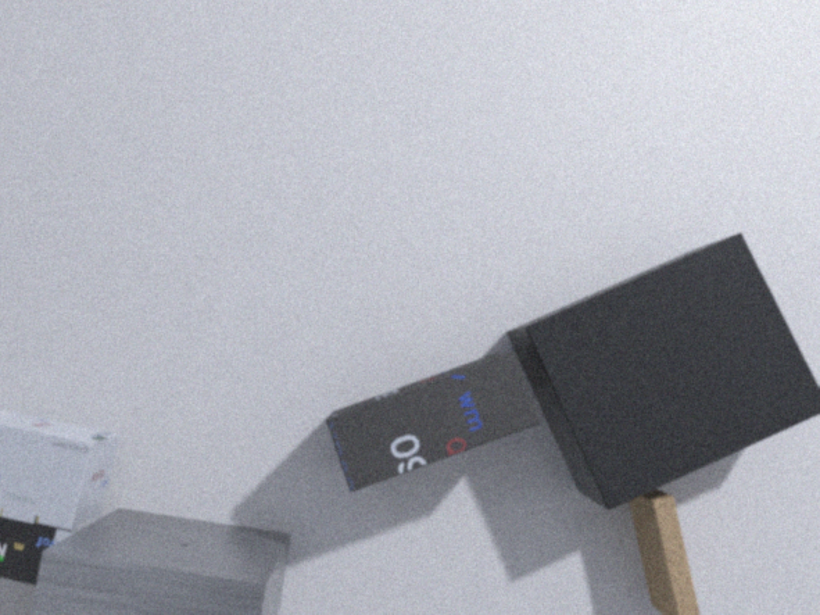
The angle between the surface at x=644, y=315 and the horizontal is 0°.
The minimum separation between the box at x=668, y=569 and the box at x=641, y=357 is 0.8 cm.
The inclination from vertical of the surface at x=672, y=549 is 89°.
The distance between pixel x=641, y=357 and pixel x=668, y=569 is 10.5 cm.
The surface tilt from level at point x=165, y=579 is 0°.
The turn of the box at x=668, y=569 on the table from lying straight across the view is 79°.
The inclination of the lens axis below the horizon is 85°.
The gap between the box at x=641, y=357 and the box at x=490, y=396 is 1.1 cm.
